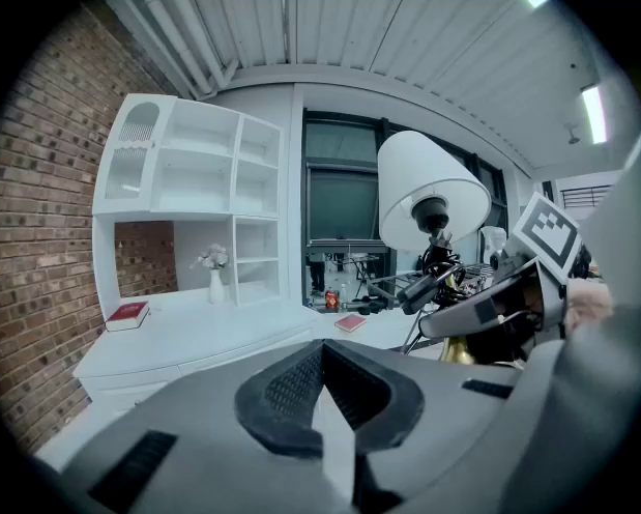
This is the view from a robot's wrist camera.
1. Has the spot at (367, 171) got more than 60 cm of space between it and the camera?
Yes.
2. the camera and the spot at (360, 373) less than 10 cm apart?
Yes.
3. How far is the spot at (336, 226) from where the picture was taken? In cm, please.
155.4 cm.
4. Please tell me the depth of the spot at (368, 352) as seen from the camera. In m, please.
0.082 m.
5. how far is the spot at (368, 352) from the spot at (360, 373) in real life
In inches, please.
0.8 in.
